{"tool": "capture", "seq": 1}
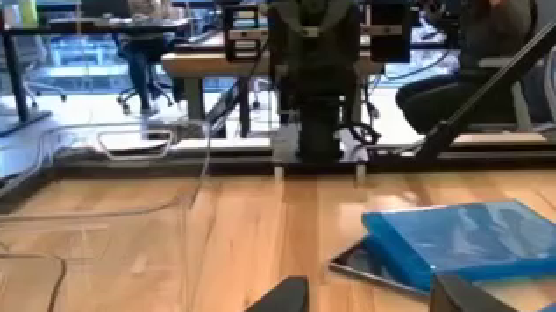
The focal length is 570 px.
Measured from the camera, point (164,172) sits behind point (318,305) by 13.4 inches.
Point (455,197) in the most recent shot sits 26.6 inches from the camera.
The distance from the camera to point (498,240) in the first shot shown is 19.9 inches.
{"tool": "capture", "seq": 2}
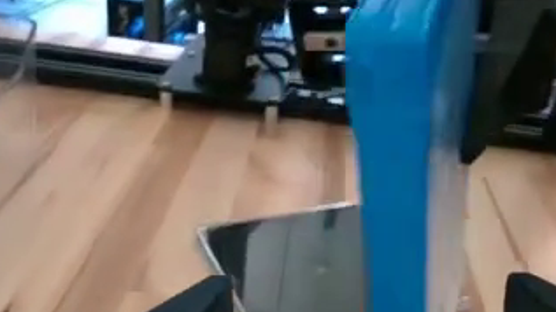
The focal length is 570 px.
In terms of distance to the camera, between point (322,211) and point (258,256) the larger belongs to point (322,211).
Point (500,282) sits 15.8 inches from the camera.
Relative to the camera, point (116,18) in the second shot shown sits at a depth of 109.3 inches.
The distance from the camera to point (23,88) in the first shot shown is 159.4 inches.
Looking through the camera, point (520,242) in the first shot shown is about 19.7 inches away.
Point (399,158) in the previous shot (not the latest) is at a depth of 30.3 inches.
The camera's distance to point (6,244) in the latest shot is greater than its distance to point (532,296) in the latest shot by 11.5 inches.
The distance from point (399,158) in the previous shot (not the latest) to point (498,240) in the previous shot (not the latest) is 10.9 inches.
